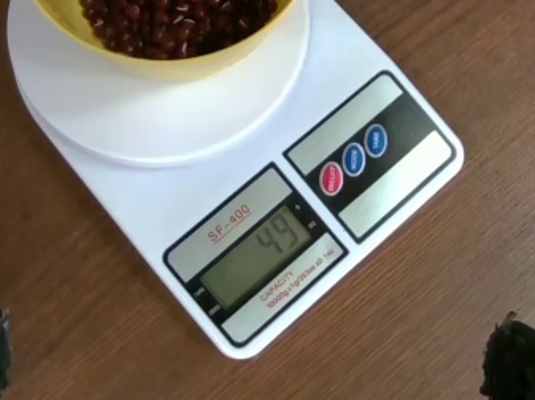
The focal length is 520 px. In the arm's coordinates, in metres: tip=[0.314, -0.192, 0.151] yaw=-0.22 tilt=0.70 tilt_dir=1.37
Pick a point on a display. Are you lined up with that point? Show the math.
Display: at (278, 238)
Where the gripper would land if lowered vertically: (259, 314)
Error right in the image ~ 0.009 m
Error up in the image ~ 0.034 m
Image right, in the arm's axes = (cos(yaw), sin(yaw)) = (cos(-0.22), sin(-0.22)) = (0.976, -0.218)
Image up, in the arm's axes = (-sin(yaw), cos(yaw)) = (0.218, 0.976)
Move = error right * image right + error up * image up = 0.009 * (0.976, -0.218) + 0.034 * (0.218, 0.976) = (0.016, 0.031) m
New position = tip + move = (0.314, -0.192) + (0.016, 0.031) = (0.330, -0.161) m
Distance to move = sqrt(0.016**2 + 0.031**2) = 0.035 m
Lined up (within 0.02 m)? 0.035 >= 0.02, so no
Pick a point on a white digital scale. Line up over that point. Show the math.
White digital scale: at (257, 169)
Where the gripper would land if lowered vertically: (259, 314)
Error right in the image ~ -0.001 m
Error up in the image ~ 0.065 m
Image right, in the arm's axes = (cos(yaw), sin(yaw)) = (cos(-0.22), sin(-0.22)) = (0.976, -0.218)
Image up, in the arm's axes = (-sin(yaw), cos(yaw)) = (0.218, 0.976)
Move = error right * image right + error up * image up = -0.001 * (0.976, -0.218) + 0.065 * (0.218, 0.976) = (0.013, 0.064) m
New position = tip + move = (0.314, -0.192) + (0.013, 0.064) = (0.327, -0.128) m
Distance to move = sqrt(0.013**2 + 0.064**2) = 0.065 m
Lined up already (within 0.02 m)? 0.065 >= 0.02, so no
